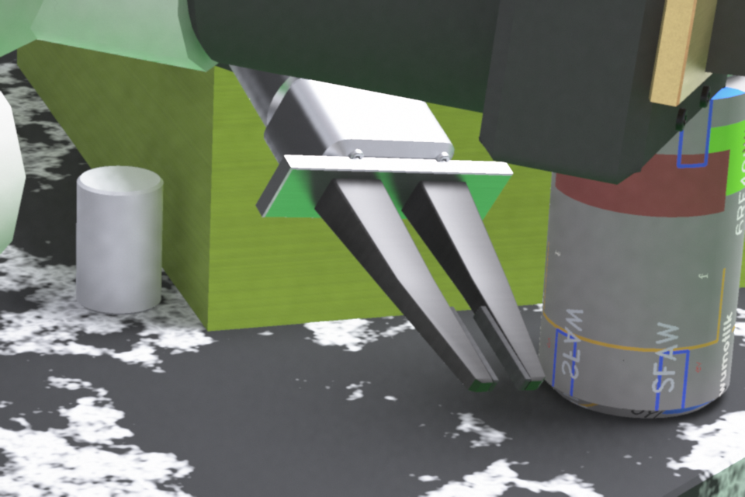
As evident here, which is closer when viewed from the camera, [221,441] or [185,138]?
[221,441]

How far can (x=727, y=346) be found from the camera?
3.477ft

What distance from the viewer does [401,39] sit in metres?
0.564

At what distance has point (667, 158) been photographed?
101.1 centimetres

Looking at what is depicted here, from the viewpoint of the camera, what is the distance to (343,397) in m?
1.061

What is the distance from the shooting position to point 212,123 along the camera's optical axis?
3.573ft

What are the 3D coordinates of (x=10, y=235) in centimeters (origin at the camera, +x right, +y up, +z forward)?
(-9.9, 0.3, 72.7)

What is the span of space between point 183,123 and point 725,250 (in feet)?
0.802

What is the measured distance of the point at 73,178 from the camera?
1297mm

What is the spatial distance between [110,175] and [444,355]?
0.383 meters

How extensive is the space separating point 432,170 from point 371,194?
2.7 cm

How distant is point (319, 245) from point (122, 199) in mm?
85

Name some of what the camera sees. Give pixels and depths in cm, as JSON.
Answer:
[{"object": "cylinder", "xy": [119, 240], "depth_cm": 111.9}]

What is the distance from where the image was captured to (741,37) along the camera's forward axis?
539 millimetres

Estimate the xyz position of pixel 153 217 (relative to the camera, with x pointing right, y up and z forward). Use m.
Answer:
(-0.092, 0.013, 1.124)

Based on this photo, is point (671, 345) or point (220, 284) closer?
point (671, 345)

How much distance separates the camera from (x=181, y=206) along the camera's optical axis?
1146 mm

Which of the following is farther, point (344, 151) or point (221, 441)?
point (221, 441)
